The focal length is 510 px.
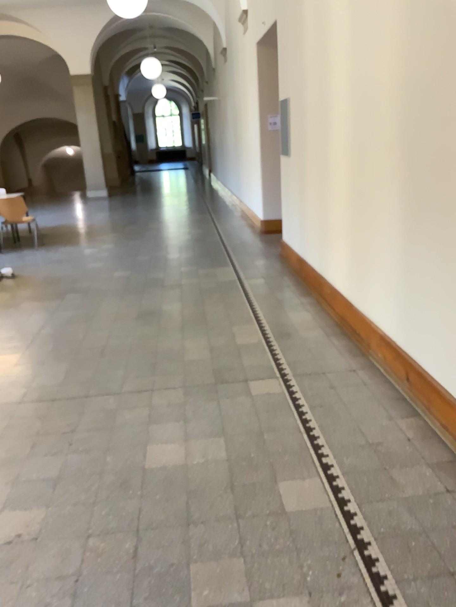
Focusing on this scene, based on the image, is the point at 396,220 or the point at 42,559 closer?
the point at 42,559

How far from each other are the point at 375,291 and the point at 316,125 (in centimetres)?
181

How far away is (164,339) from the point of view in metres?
3.98

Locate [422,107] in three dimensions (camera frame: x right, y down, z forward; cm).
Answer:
(97, -94, 251)

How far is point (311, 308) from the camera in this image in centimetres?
450

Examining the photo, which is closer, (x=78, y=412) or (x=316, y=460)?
(x=316, y=460)

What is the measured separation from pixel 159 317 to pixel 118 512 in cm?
242

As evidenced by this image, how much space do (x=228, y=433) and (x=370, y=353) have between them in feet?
4.07

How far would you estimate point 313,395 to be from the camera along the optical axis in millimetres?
2994

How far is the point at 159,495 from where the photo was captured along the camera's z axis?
2.25 m

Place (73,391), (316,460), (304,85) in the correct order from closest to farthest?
1. (316,460)
2. (73,391)
3. (304,85)

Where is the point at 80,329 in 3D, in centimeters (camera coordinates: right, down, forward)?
(-123, 28, 428)

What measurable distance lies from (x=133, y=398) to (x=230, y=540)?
4.32ft

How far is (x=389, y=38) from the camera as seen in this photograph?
281 cm

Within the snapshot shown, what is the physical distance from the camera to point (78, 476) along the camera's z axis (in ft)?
7.86

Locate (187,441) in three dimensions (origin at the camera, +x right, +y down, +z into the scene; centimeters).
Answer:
(-20, 75, 264)

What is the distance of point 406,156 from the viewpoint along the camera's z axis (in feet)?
8.95

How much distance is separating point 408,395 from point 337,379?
17.9 inches

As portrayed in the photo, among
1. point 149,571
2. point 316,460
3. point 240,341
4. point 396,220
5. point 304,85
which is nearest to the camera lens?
point 149,571

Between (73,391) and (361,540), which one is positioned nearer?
(361,540)

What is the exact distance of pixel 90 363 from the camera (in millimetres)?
3619

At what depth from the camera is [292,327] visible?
407 cm

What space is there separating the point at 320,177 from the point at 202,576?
341cm
